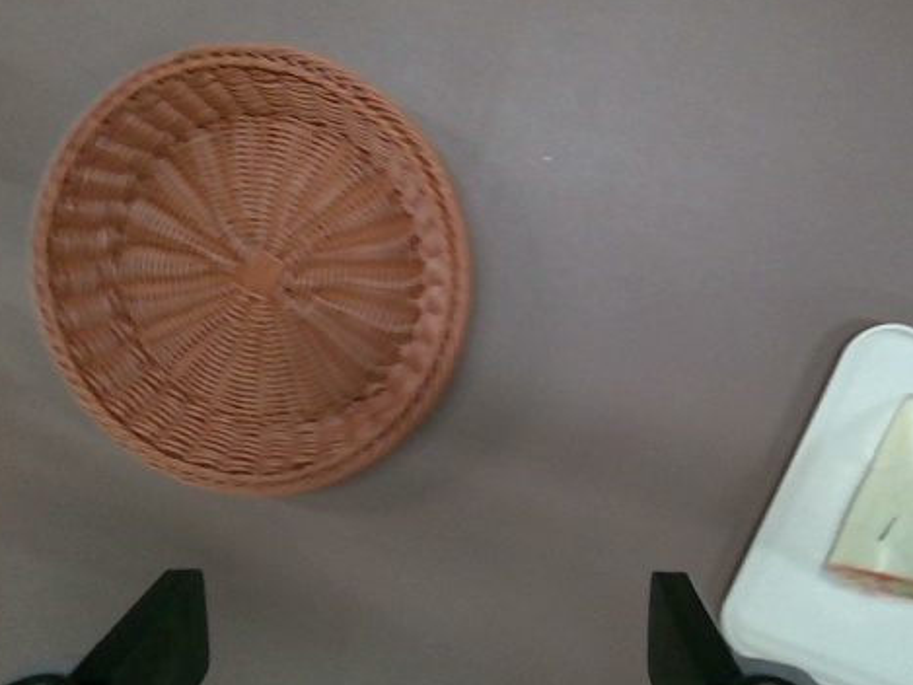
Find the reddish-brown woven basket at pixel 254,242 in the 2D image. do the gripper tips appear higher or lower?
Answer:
lower
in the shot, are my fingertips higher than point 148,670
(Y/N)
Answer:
Y
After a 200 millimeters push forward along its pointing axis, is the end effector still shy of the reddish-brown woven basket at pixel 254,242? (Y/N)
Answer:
Y
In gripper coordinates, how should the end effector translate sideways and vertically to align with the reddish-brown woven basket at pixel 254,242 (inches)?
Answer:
left 5.9 inches and up 2.3 inches
